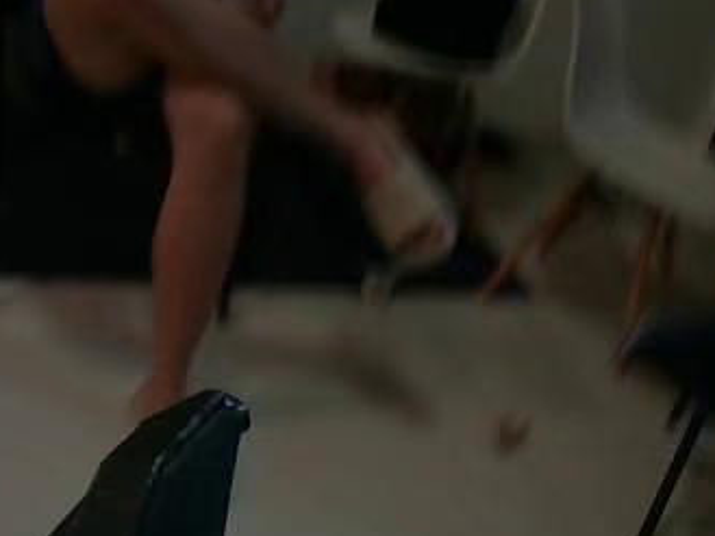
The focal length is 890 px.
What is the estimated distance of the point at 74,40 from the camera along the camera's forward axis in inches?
44.74

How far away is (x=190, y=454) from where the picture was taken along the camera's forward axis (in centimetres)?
9.0

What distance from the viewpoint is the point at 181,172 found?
1112 millimetres

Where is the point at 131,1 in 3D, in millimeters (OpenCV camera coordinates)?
(-256, -306, 1055)

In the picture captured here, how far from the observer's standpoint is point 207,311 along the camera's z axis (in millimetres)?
1173

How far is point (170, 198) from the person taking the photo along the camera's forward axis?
44.47 inches

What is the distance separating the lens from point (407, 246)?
1.237 meters

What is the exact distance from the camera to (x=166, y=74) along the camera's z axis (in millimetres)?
1105

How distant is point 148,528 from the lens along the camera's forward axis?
80 mm

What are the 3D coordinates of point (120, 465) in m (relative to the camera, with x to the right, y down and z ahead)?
(-0.023, 0.019, 0.089)

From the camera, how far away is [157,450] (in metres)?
0.089
